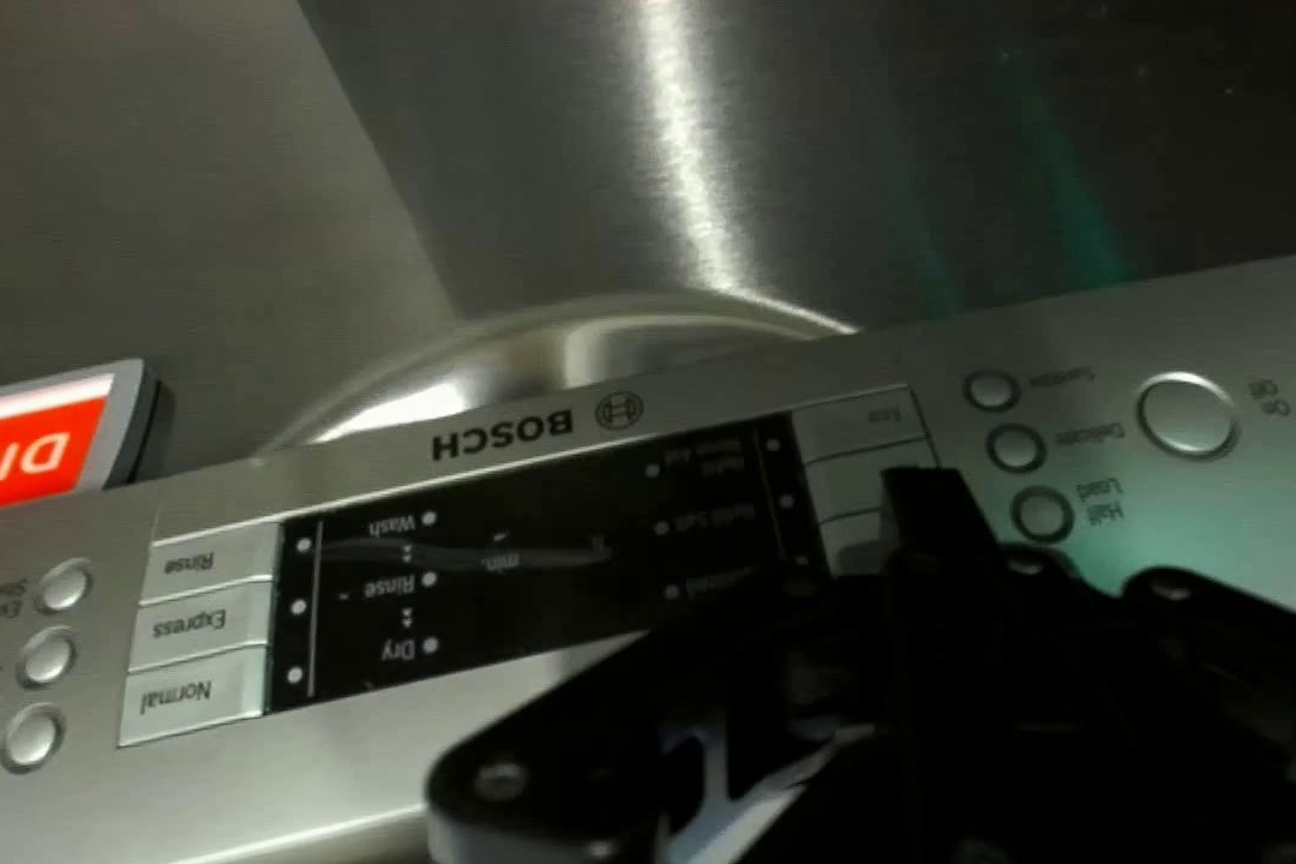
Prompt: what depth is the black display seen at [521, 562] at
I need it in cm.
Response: 19.4 centimetres

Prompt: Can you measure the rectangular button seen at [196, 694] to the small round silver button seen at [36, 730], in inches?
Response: 1.3 inches

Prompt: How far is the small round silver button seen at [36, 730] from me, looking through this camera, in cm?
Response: 18.2 centimetres

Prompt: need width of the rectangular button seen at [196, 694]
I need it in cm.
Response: 1.4 centimetres

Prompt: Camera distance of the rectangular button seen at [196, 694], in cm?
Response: 18.3 centimetres

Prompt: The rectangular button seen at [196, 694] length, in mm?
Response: 29 millimetres

